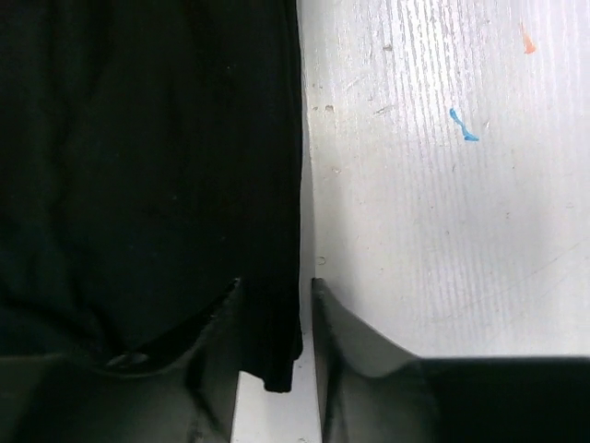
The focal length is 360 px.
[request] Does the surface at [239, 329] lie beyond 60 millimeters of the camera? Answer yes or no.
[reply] yes
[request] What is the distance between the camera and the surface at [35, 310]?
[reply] 170 millimeters
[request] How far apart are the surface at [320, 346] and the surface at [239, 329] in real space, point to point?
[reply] 29 millimeters
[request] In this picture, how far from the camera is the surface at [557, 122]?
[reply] 137 millimeters
